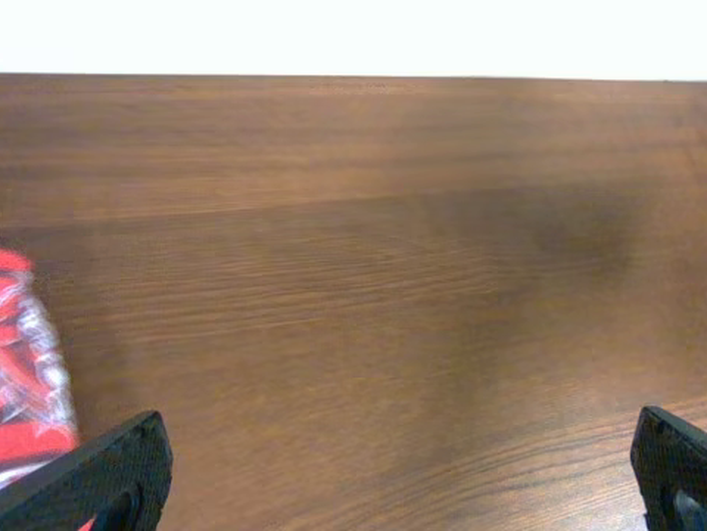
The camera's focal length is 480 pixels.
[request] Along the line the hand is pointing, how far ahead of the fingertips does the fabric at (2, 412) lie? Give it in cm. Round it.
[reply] 12 centimeters
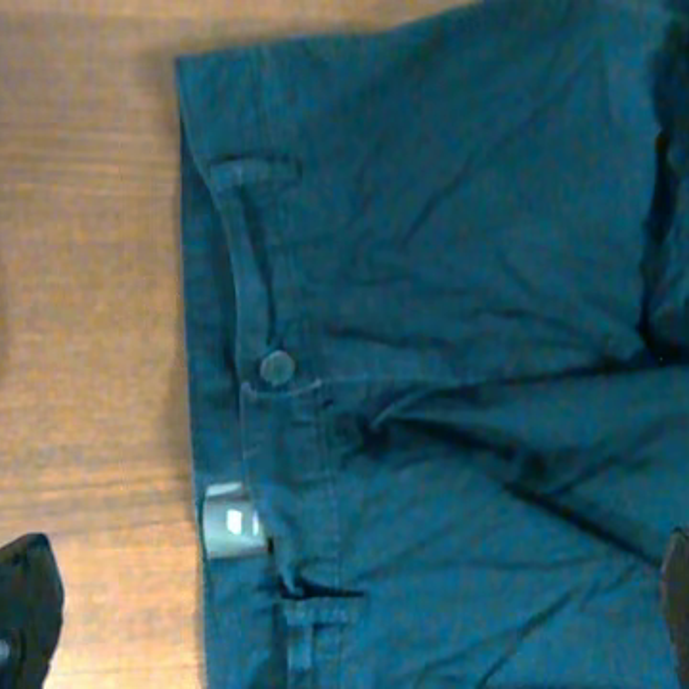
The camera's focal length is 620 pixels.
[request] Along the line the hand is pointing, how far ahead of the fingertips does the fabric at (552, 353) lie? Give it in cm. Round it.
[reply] 22 centimeters
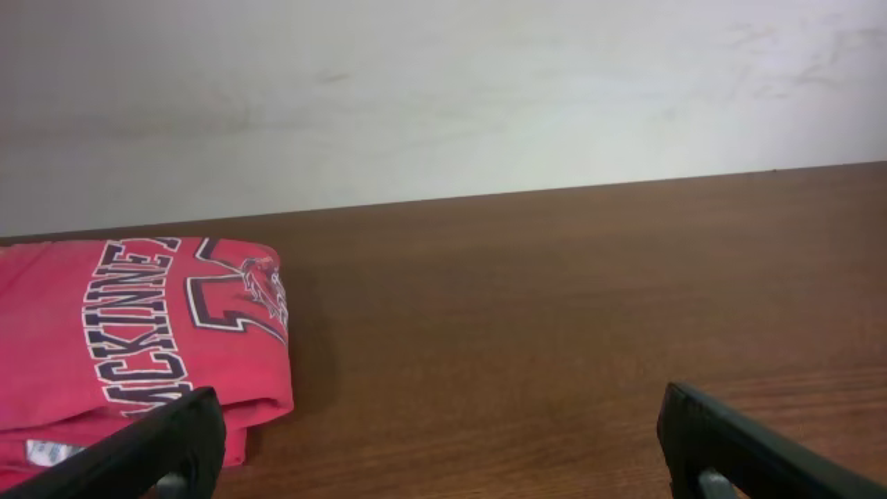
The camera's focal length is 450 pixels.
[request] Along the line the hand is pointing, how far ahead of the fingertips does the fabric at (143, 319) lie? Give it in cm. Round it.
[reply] 16 centimeters
